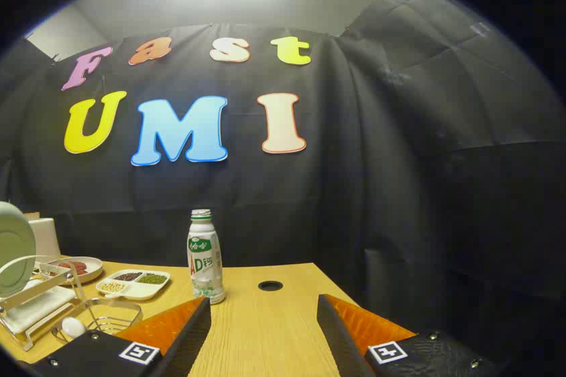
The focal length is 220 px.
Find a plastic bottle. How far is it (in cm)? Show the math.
Position in the image: (205, 255)
Opposite edges: (187, 258), (221, 254)
Apparent size = √((221 − 187)² + (258 − 254)²) = 34 px
True size ≈ 6.0 cm
Distance = focal length × true size ÷ apparent size = 220 × 6.0 ÷ 34 = 38.8 cm
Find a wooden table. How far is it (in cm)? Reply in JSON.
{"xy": [264, 359], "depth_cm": 19.5}
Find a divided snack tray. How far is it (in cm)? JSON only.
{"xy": [133, 284], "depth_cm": 36.9}
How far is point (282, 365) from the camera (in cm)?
18.1
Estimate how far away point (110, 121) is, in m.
0.632
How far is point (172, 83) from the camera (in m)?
0.686
